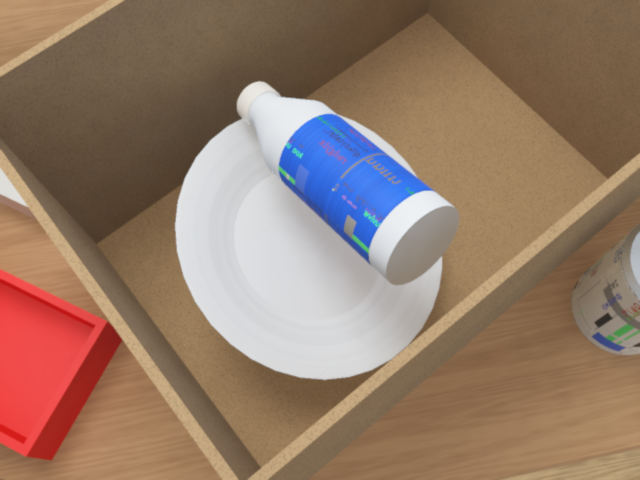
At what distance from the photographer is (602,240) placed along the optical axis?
22.12 inches

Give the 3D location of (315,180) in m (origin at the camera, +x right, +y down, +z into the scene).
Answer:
(-0.003, -0.036, 0.411)

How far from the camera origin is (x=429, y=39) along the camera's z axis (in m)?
0.63

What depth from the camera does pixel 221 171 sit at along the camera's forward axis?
1.587ft

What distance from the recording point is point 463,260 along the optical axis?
555 mm

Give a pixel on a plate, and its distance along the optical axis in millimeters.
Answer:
[287, 269], 490 millimeters

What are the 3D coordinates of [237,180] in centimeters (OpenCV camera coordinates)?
(-5.9, -4.3, 49.1)

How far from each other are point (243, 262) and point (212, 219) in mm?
37

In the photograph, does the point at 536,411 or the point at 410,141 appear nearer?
the point at 536,411

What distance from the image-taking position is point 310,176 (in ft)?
1.36

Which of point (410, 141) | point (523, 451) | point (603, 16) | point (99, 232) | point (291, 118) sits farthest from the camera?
point (410, 141)

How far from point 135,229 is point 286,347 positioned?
0.19m

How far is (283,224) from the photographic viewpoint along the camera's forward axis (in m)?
0.50

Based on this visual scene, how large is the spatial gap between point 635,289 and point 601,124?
0.17 m

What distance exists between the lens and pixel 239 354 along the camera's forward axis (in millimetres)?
530

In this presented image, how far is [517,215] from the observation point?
0.57 m

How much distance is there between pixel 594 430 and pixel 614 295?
0.376 feet

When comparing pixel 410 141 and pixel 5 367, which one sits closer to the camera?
pixel 5 367
